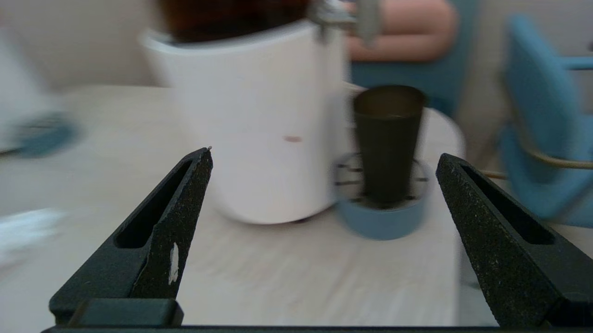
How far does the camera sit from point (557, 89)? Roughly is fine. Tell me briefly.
Around 617 millimeters.
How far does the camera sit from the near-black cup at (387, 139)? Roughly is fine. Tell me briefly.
Around 308 millimeters.
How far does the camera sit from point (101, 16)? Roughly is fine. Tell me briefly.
Around 1033 millimeters.
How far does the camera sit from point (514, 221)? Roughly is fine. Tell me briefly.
Around 96 millimeters.
